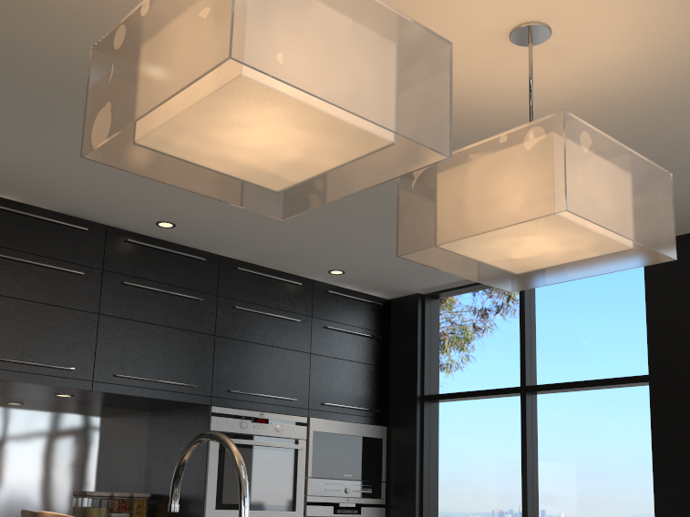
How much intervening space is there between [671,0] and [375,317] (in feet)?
11.1

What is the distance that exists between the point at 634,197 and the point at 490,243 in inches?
15.1

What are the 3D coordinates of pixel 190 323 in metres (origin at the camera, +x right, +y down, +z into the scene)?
(-0.86, 0.36, 4.44)

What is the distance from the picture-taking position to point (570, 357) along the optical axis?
4586 mm

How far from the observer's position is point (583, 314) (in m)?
4.59

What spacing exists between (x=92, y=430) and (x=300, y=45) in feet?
12.4

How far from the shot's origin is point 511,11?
2.39 meters

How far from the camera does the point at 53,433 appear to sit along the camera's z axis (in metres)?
4.46

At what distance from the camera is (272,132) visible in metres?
1.63

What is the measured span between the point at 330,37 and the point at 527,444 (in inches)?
142

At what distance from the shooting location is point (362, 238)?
4.35 meters

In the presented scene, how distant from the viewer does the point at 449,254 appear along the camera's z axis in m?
2.46

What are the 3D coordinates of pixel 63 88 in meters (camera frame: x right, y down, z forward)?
(-0.99, -0.59, 2.85)

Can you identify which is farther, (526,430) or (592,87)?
(526,430)

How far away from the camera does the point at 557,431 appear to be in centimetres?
453

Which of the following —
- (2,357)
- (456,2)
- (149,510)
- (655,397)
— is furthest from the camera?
(149,510)

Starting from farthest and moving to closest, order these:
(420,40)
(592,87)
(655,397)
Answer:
1. (655,397)
2. (592,87)
3. (420,40)

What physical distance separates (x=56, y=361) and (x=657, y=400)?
2991 millimetres

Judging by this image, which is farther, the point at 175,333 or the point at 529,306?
the point at 529,306

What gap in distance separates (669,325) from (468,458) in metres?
1.50

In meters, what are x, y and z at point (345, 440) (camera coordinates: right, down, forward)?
(0.01, 1.16, 5.06)

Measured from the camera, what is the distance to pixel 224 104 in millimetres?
1519

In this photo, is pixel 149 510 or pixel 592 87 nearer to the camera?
pixel 592 87
